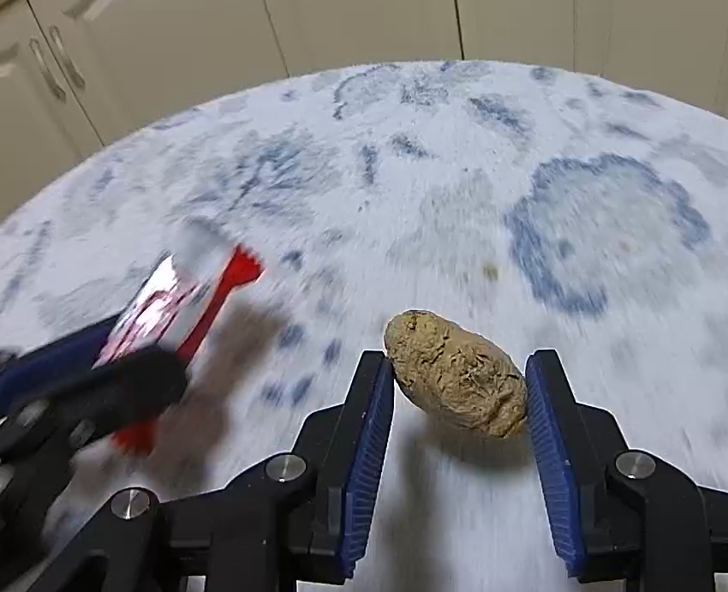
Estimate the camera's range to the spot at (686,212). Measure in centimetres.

16.3

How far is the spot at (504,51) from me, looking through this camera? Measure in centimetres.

100.9

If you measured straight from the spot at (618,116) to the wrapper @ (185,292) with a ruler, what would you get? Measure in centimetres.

18.5

